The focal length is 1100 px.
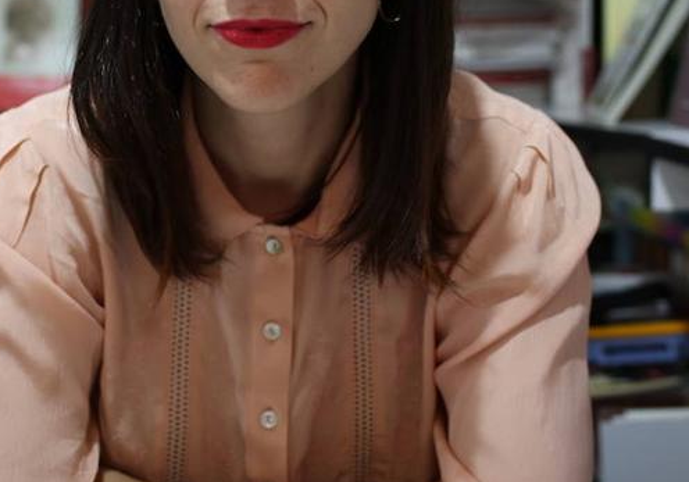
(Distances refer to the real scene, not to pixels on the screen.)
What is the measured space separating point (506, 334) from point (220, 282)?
0.91ft

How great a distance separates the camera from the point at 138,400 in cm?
112

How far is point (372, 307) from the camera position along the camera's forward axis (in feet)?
3.69

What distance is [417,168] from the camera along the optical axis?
1.09 m

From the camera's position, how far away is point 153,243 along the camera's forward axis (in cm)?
107

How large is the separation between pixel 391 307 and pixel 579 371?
187 millimetres

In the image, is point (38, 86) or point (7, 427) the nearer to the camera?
point (7, 427)

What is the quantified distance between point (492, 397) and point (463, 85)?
1.16 ft

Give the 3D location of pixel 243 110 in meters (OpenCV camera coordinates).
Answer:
(-0.09, -0.12, 1.01)

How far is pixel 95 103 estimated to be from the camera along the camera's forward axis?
1059mm

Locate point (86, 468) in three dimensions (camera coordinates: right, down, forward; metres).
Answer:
(-0.25, 0.22, 1.03)

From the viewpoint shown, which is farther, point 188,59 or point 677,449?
point 677,449

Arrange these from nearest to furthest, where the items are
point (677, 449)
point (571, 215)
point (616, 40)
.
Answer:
point (571, 215)
point (677, 449)
point (616, 40)

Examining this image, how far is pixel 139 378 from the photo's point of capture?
3.64ft

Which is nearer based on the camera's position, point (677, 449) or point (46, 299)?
point (46, 299)

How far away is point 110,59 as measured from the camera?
106 cm

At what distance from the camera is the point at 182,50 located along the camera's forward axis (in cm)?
97

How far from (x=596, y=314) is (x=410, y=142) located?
0.79 meters

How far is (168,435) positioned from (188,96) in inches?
13.9

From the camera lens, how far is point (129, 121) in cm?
105

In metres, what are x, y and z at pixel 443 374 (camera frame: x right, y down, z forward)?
(0.09, 0.13, 1.11)

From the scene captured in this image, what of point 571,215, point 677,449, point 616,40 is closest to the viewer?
point 571,215

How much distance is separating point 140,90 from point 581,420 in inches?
20.2
